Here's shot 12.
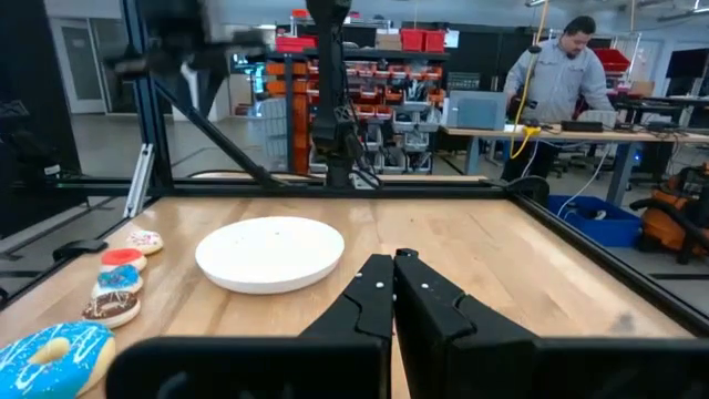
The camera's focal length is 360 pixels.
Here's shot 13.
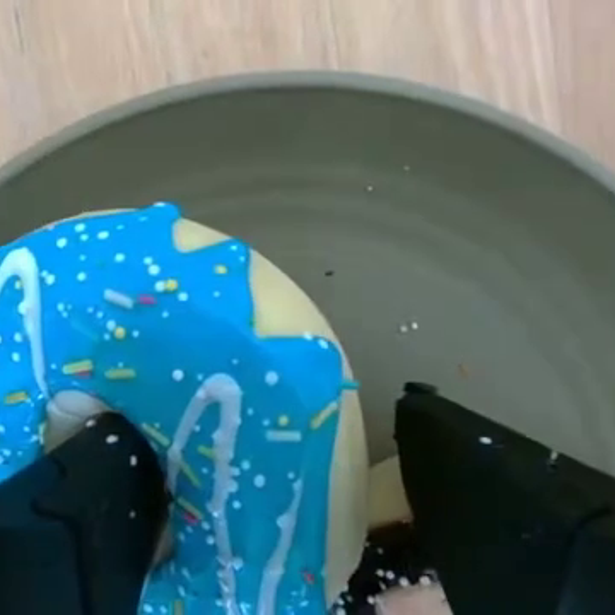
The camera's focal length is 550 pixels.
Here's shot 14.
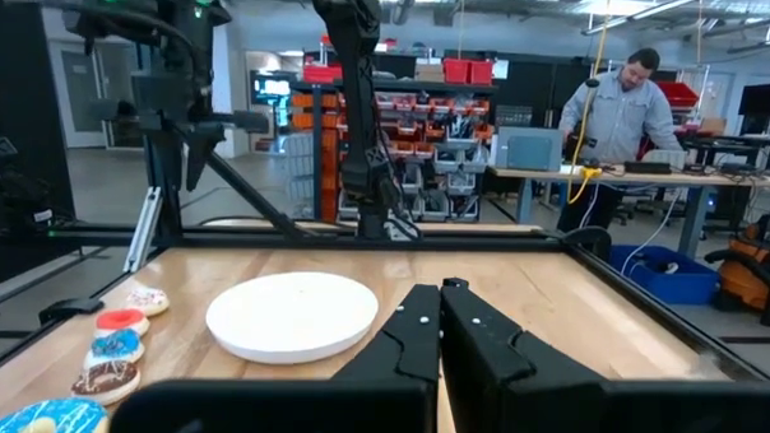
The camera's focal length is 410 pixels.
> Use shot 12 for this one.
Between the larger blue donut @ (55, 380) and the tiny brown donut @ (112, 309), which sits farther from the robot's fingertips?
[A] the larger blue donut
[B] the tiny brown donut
[B]
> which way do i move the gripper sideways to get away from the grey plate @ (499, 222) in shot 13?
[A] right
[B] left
[B]
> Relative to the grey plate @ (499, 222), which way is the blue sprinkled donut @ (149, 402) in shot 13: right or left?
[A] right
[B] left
[B]
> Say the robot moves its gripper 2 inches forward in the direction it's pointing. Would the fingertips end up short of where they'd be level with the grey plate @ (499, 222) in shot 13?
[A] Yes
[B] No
[B]
